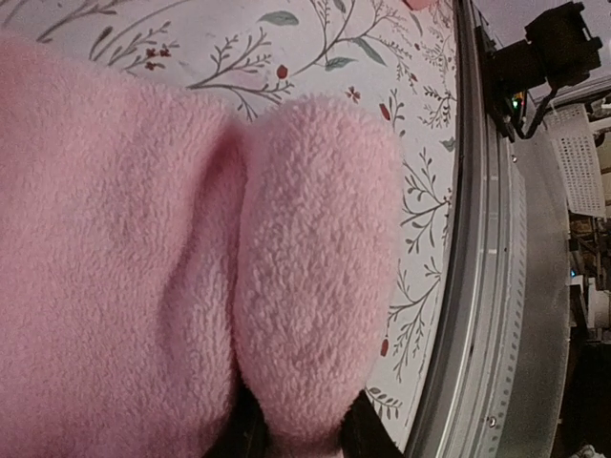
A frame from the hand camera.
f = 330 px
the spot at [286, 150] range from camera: 7 cm.
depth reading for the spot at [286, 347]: 7 cm.
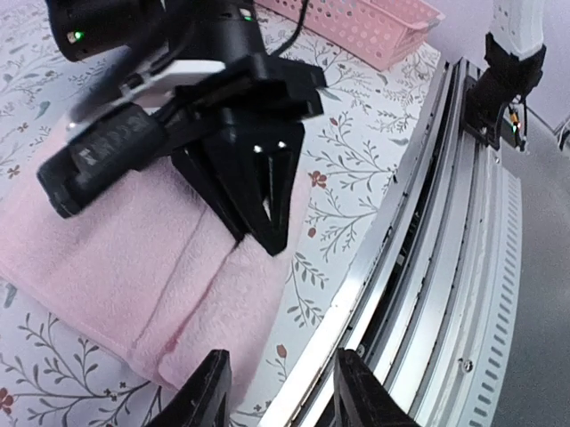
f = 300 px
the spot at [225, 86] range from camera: 13 cm.
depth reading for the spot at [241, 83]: 13 cm.
